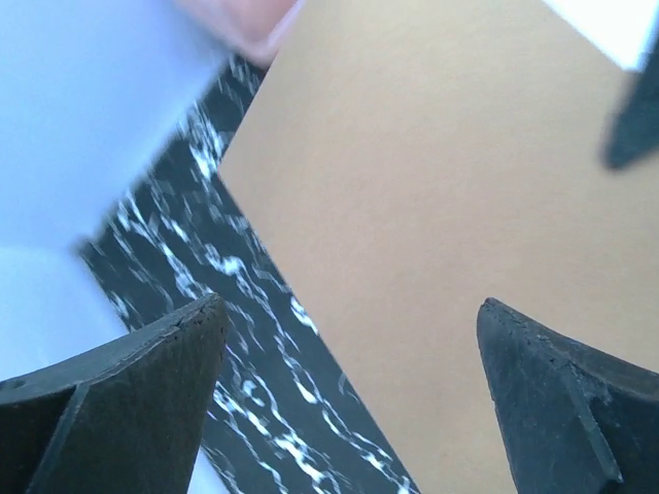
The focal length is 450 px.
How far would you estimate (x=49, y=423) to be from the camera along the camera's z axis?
0.07 meters

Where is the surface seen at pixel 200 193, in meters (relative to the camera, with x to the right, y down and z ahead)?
(-0.176, -0.072, 0.622)

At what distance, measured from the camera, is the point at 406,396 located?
0.34 m

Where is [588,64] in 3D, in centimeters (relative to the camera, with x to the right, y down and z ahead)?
(14.6, -10.3, 24.1)

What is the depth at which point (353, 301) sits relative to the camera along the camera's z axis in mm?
367

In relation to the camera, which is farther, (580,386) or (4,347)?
(4,347)

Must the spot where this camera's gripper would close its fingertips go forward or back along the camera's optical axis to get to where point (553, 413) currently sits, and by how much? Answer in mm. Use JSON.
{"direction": "back", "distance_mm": 59}

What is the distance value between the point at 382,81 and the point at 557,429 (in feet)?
0.97

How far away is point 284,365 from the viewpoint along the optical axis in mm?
505

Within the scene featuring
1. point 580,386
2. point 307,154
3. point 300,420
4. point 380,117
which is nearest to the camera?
point 580,386

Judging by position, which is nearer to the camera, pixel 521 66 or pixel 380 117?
pixel 521 66

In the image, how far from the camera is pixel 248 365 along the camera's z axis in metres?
0.53

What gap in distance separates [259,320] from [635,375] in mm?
477

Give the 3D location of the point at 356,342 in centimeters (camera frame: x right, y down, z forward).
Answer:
(2.3, 7.9, 36.9)

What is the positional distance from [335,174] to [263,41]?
0.19m

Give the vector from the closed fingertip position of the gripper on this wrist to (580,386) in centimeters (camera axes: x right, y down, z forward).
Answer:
(3.9, 0.7, -7.0)

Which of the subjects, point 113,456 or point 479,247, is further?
point 479,247

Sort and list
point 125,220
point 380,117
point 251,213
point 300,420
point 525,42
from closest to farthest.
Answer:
point 525,42
point 380,117
point 251,213
point 300,420
point 125,220

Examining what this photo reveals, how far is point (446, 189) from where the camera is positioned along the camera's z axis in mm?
305

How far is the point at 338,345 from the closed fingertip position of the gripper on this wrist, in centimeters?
24.2

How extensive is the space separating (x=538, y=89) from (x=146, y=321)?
0.55 metres

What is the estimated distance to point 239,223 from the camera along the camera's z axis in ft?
1.90

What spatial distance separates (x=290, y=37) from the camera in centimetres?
38.6

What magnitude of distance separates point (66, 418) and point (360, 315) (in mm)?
301

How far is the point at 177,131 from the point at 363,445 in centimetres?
50.5

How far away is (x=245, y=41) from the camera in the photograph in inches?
18.15

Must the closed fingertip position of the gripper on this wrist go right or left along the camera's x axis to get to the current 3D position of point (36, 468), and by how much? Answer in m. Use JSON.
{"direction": "left", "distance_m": 0.049}
